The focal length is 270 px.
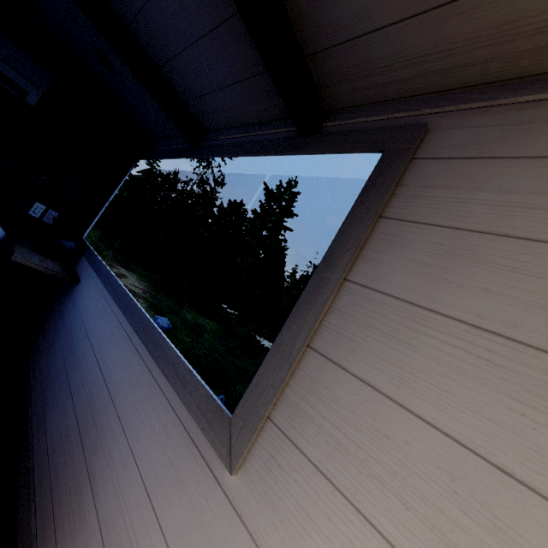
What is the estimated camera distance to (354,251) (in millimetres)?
802

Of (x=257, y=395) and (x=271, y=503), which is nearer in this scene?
(x=271, y=503)

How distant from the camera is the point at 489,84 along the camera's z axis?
0.79 metres

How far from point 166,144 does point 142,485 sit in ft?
8.23

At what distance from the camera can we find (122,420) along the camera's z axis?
1.10m

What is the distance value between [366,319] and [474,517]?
39cm

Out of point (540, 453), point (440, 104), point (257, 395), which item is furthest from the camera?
point (440, 104)

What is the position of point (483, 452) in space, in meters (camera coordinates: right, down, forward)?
(0.37, 0.31, 0.48)

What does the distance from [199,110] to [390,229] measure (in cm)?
161

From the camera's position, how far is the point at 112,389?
1246 mm

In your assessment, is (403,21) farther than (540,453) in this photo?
Yes

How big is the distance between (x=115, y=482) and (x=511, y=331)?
1280 millimetres

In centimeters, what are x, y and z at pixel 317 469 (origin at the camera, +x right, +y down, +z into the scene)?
(10, 44, 62)

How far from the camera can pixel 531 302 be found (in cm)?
54

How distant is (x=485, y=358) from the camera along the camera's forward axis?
538mm

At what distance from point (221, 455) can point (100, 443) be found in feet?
2.28

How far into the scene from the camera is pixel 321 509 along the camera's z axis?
58 cm

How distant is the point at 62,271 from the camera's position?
222 cm

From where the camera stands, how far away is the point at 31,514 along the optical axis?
1.15m

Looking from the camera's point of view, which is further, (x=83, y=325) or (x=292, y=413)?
(x=83, y=325)

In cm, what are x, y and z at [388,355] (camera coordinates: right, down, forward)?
(27, 19, 64)

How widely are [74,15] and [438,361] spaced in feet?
9.05

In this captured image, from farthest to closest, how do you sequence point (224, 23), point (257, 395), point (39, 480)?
point (39, 480)
point (224, 23)
point (257, 395)
